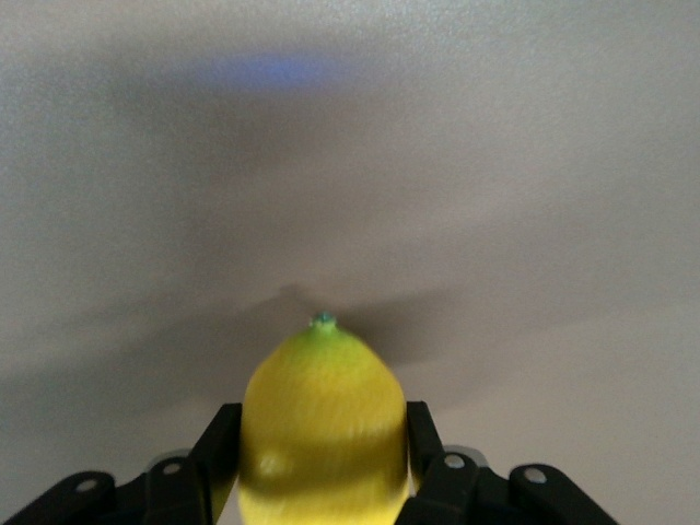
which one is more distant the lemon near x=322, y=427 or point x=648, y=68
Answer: point x=648, y=68
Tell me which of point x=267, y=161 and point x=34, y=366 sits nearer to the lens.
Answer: point x=267, y=161
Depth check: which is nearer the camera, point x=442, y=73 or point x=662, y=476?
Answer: point x=442, y=73
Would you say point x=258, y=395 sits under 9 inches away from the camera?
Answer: yes
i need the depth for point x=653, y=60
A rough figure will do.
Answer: approx. 6 inches
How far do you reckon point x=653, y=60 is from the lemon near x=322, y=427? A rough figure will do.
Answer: approx. 6 inches
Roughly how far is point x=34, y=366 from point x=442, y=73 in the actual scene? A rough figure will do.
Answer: approx. 8 inches
